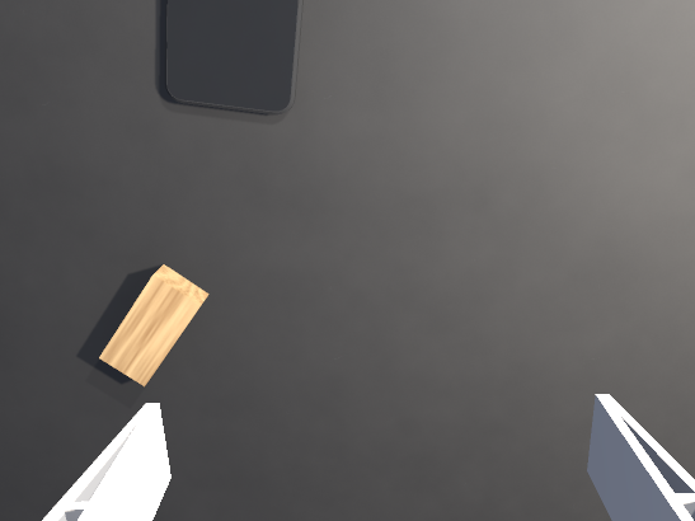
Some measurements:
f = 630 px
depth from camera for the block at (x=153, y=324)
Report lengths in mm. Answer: Roughly 386 millimetres.
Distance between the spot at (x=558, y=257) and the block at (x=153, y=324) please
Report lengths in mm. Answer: Roughly 249 millimetres.
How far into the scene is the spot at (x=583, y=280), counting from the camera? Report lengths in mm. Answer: Roughly 380 millimetres.
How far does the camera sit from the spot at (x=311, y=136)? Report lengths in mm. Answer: Roughly 363 millimetres.
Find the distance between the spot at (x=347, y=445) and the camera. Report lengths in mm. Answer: Roughly 429 millimetres.
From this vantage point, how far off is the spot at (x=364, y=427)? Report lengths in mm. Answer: Roughly 423 millimetres.
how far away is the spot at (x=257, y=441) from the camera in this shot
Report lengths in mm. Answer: Roughly 432 millimetres.
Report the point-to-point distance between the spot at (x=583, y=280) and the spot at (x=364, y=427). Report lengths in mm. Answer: Roughly 171 millimetres.
